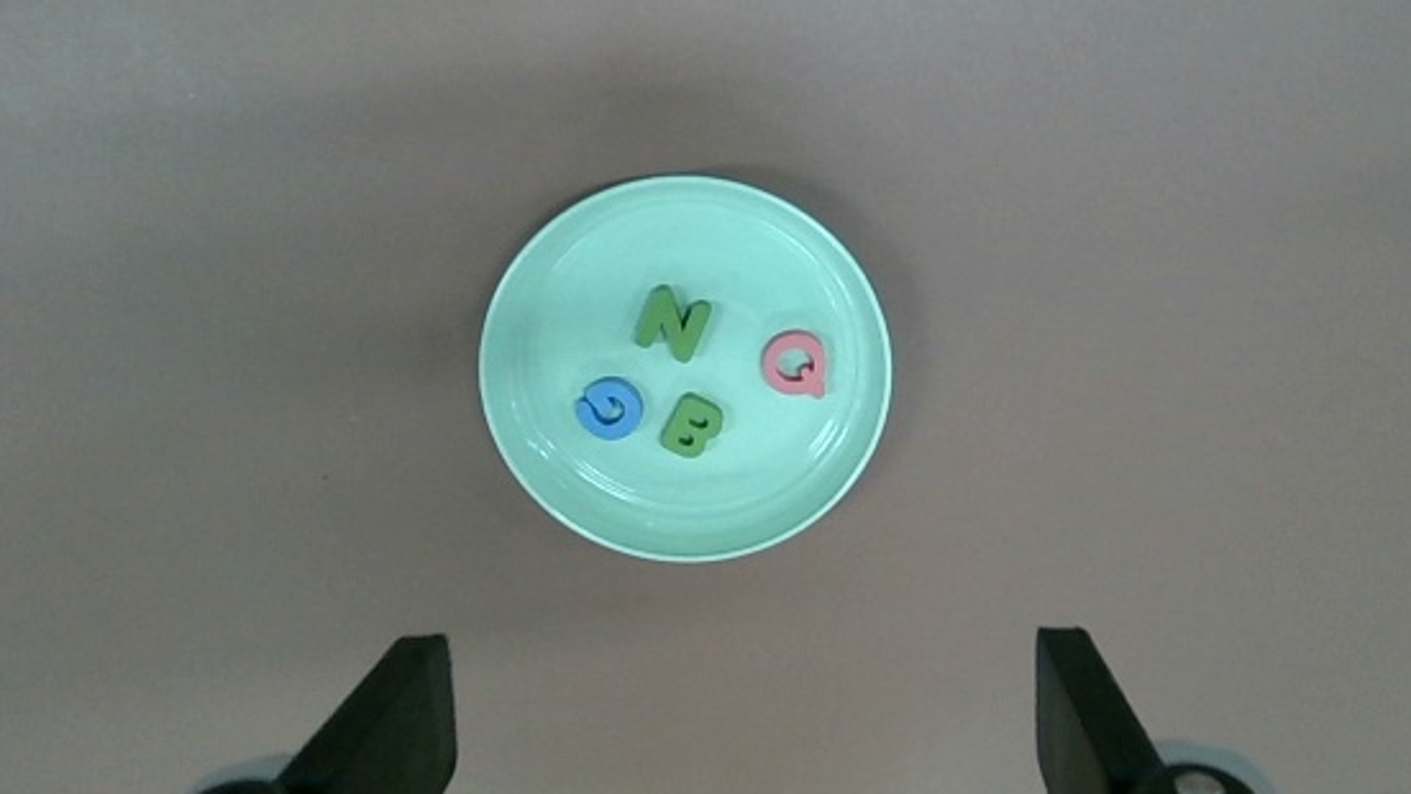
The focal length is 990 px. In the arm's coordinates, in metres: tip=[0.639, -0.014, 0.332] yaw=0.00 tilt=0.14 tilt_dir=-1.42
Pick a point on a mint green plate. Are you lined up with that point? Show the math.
Mint green plate: at (733, 247)
Where the gripper would land: (766, 239)
Offset right in the image ≈ -0.016 m
Offset up in the image ≈ -0.004 m
Image right, in the arm's axes = (cos(yaw), sin(yaw)) = (cos(0.00), sin(0.00)) = (1.000, 0.000)
Image up, in the arm's axes = (-sin(yaw), cos(yaw)) = (0.000, 1.000)
Move = offset right × image right + offset up × image up = -0.016 × (1.000, 0.000) + (-0.004) × (0.000, 1.000) = (-0.016, -0.004) m
Target = tip + move = (0.639, -0.014) + (-0.016, -0.004) = (0.623, -0.018) m
Distance to move = √((-0.016)² + (-0.004)²) = 0.016 m
Lined up (within 0.02 m)? 0.016 < 0.02, so yes
